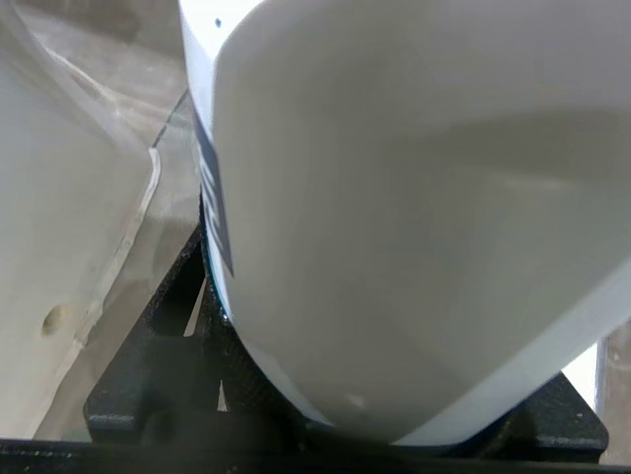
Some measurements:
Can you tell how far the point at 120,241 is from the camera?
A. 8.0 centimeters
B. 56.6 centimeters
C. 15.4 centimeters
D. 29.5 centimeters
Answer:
D
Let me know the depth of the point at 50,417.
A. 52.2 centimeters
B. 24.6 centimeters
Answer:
B
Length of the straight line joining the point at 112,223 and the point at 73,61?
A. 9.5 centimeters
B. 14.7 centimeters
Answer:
B
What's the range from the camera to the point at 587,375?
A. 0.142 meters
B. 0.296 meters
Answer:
B
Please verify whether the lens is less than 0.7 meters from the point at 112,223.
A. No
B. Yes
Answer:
B
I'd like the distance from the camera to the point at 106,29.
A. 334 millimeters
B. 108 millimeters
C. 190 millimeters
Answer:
A
